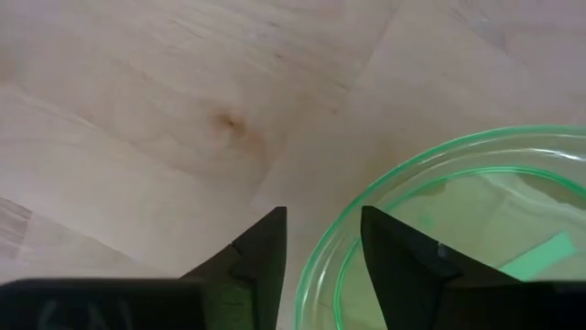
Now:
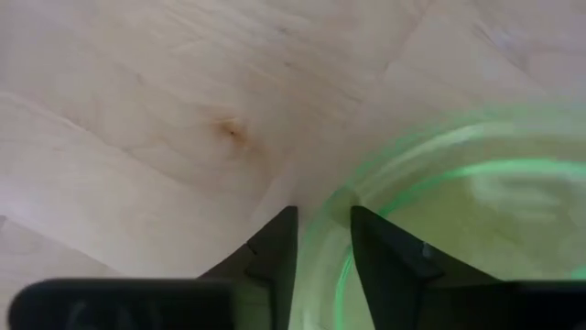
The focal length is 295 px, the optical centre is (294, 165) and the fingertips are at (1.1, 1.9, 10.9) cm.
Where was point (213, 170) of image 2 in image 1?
[215, 160]
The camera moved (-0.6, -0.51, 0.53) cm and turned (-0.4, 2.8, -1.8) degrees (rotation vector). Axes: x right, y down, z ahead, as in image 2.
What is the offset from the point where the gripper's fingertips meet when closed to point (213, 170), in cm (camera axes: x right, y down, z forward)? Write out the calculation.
Same point in image 1: (215, 160)
Lens distortion: small
Corrected for the turn = (215, 160) rotated by (0.4, -2.8, 1.8) degrees = (200, 155)
Shift in y = 155 − 170 = -15 px
Pixels from centre = 155 − 165 = -10 px
Depth = (focal length × move down − pixels from centre × move ahead) / shift = (295 × (-0.51) − (-10) × 0.53) / (-15) = (-150.45 − (-5.3)) / (-15) = -145.15 / (-15) = 9.7 cm
Right of the camera = (x − centre x) × depth / focal length = (213 − 294) × 9.7 / 295 = -2.7 cm
Down from the camera = (y − centre y) × depth / focal length = (170 − 165) × 9.7 / 295 = 0.2 cm
From the fingertips = (right, down, depth) − fingertips = (-2.7, 0.2, 9.7) − (1.1, 1.9, 10.9) = (-3.8, -1.7, -1.2) cm
Between the fingers? no
